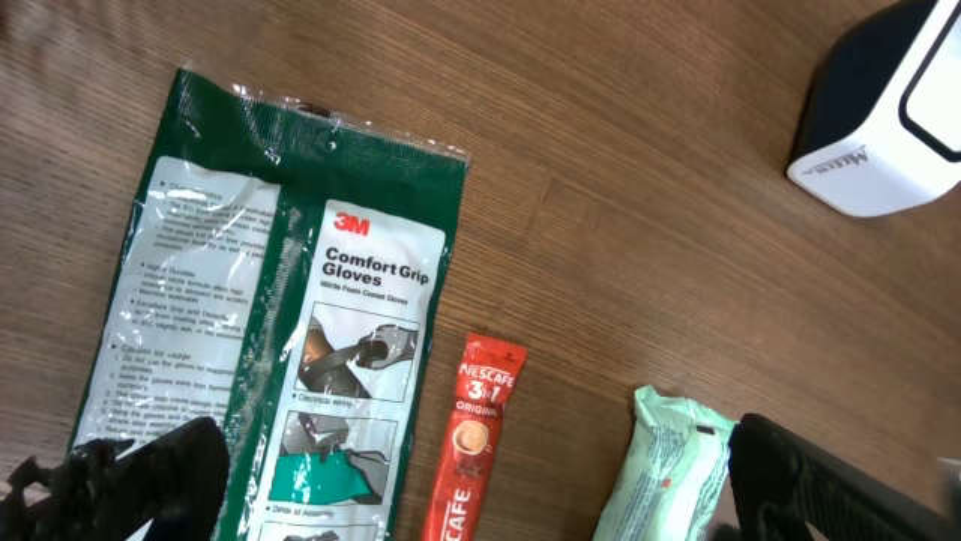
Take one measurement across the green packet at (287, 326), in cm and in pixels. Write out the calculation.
Physical size ≈ 13.2 cm
Edges: (114, 281), (424, 362)
Apparent size = √((424 − 114)² + (362 − 281)²) = 320 px
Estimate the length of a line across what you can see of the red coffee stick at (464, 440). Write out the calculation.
Physical size ≈ 2.7 cm
Edges: (446, 435), (495, 450)
Apparent size = √((495 − 446)² + (450 − 435)²) = 51 px
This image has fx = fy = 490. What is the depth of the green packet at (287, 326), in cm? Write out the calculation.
Distance from the camera = focal length × physical size ÷ apparent size = 490 × 13.2 ÷ 320 = 20.2 cm
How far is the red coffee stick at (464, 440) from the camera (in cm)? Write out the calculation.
Distance from the camera = focal length × physical size ÷ apparent size = 490 × 2.7 ÷ 51 = 25.9 cm
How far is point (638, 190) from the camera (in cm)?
29.5
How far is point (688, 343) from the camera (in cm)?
30.2
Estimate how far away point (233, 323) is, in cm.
20.3
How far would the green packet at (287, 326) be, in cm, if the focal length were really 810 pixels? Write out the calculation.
Distance from the camera = focal length × physical size ÷ apparent size = 810 × 13.2 ÷ 320 = 33.4 cm
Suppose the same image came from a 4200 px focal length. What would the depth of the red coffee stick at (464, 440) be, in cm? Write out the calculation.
Distance from the camera = focal length × physical size ÷ apparent size = 4200 × 2.7 ÷ 51 = 222.4 cm
